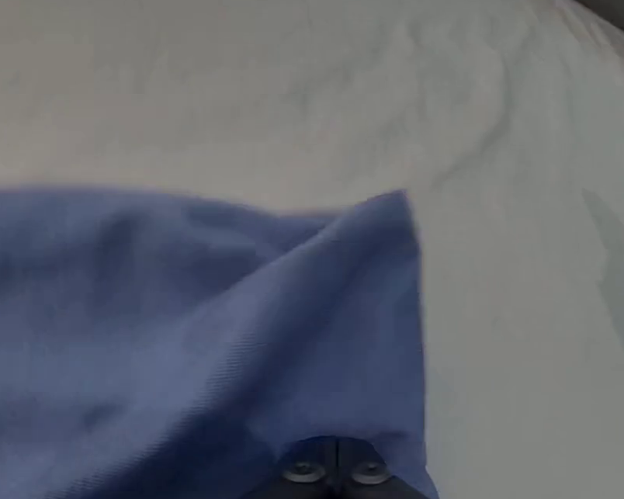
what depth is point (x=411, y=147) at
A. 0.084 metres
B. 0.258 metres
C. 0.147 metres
B
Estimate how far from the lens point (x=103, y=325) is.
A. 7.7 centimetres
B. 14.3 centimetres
B
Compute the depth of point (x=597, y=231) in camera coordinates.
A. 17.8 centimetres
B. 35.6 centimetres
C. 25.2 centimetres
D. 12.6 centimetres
C
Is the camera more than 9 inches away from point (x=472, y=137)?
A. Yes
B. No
A
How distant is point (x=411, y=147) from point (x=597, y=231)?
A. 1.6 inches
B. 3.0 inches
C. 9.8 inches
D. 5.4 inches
D
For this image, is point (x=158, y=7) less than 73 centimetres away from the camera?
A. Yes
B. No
A
